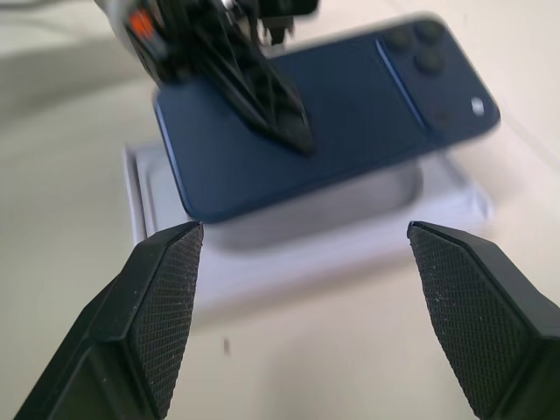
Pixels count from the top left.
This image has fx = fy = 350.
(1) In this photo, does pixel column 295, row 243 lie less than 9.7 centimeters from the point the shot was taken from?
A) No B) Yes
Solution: A
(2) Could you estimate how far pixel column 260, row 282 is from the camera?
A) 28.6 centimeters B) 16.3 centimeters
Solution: B
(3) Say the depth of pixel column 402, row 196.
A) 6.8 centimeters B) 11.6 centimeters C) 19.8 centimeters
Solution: C
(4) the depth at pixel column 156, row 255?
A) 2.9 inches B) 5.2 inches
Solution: A
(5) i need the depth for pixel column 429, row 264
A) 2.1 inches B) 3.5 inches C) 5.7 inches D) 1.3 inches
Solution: B
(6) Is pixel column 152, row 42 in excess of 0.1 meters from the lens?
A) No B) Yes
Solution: B
